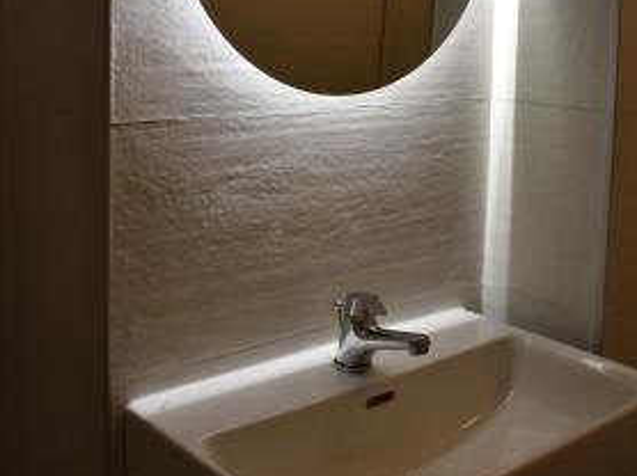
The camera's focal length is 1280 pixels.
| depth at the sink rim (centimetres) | 173 |
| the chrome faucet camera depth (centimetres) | 170 |
